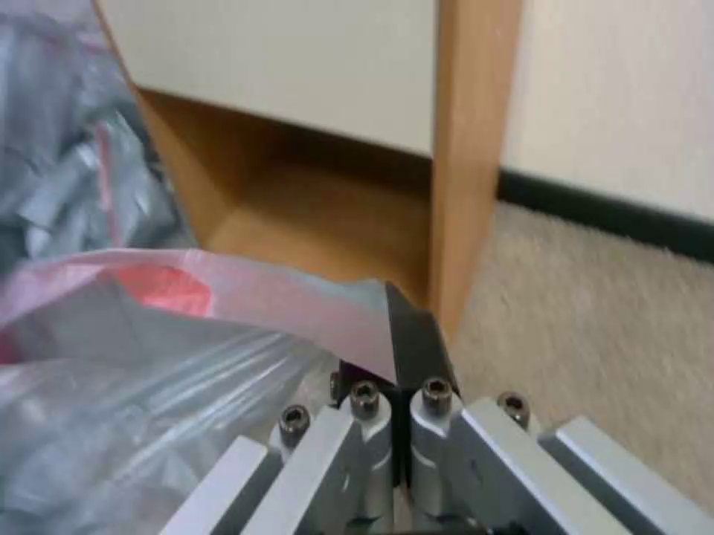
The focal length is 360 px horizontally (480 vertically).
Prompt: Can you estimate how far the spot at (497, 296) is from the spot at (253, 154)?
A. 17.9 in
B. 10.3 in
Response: A

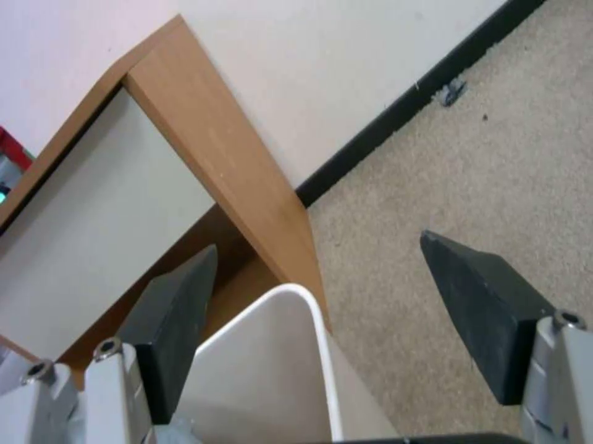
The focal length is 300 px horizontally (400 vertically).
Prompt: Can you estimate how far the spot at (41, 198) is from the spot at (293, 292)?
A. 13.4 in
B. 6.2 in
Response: A

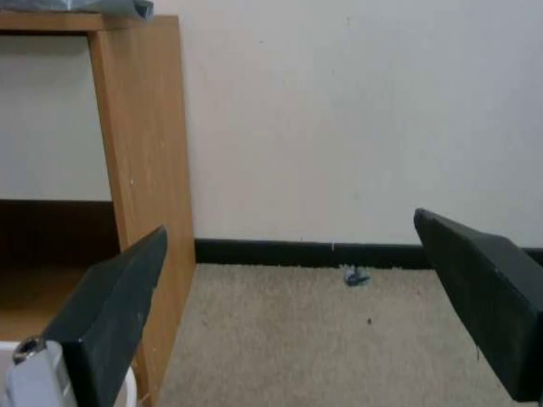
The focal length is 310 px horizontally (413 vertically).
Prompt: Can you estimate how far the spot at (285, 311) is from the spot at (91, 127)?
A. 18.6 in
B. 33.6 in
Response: A

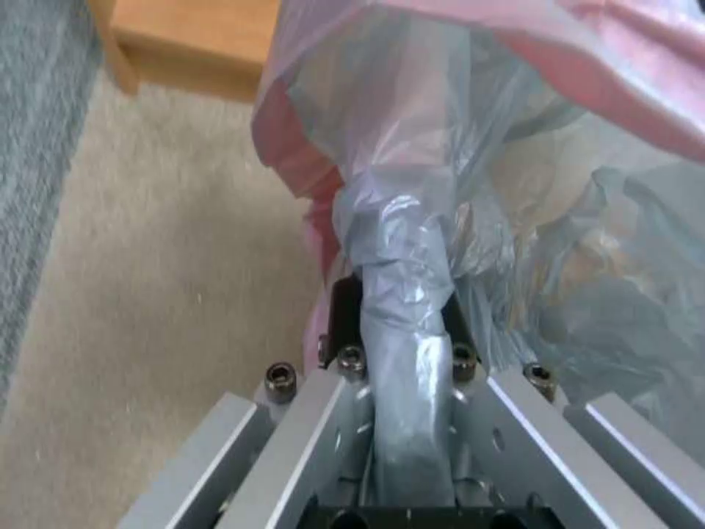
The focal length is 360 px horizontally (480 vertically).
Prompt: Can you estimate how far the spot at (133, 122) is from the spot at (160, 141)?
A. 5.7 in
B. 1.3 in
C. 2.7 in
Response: B

